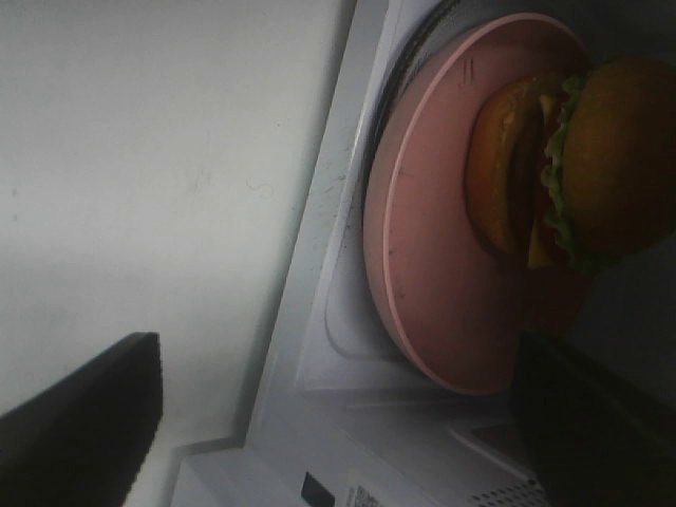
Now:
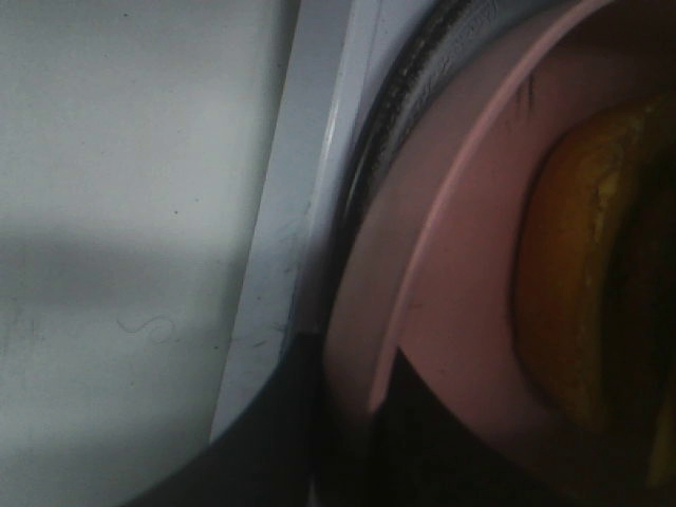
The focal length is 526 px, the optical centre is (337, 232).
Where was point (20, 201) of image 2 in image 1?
[214, 92]
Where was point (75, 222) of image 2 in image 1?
[234, 106]
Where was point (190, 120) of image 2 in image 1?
[286, 62]
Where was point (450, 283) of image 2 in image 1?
[414, 154]
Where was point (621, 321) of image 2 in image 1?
[502, 181]
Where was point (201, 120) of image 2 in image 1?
[291, 62]
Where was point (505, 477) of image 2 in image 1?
on the gripper
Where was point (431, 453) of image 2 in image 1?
on the gripper
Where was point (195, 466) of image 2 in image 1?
on the gripper
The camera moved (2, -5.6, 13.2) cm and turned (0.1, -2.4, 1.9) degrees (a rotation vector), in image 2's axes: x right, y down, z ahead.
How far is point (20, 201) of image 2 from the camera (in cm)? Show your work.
Same point in image 1: (214, 92)
Lens distortion: small
Without the rotation = (214, 92) rotated by (-0.1, 2.4, -1.9) degrees = (233, 98)
Parallax in x = 233 - 20 = 213 px
Pixels from centre = 233 - 337 = -104 px
Depth = (focal length * move right - pixels from centre * move ahead) / parallax = (526 * 2 - (-104) * 13.2) / 213 = (1052 - (-1372.8)) / 213 = 2424.8 / 213 = 11.4 cm
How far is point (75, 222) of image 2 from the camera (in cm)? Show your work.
Same point in image 1: (234, 106)
Lens distortion: small
Without the rotation = (234, 106) rotated by (-0.1, 2.4, -1.9) degrees = (253, 111)
Parallax in x = 253 - 75 = 178 px
Pixels from centre = 253 - 337 = -84 px
Depth = (focal length * move right - pixels from centre * move ahead) / parallax = (526 * 2 - (-84) * 13.2) / 178 = (1052 - (-1108.8)) / 178 = 2160.8 / 178 = 12.1 cm
